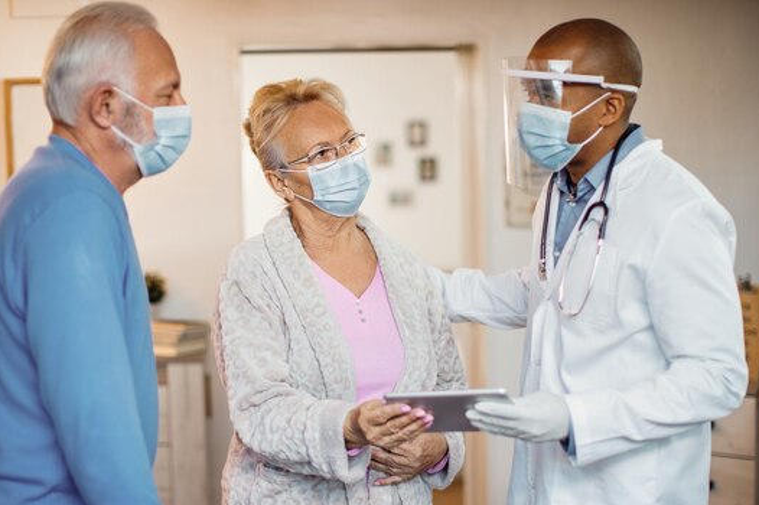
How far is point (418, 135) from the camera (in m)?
6.242
